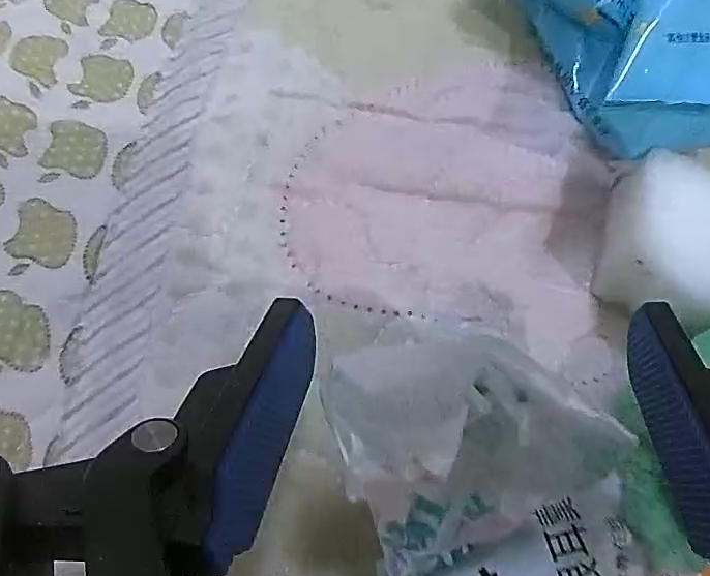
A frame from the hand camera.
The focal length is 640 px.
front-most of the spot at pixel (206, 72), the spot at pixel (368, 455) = spot at pixel (368, 455)
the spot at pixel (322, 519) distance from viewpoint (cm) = 13.6
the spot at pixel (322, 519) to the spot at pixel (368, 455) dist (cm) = 4.6
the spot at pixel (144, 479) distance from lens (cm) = 7.7
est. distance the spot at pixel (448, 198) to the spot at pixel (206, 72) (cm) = 7.9
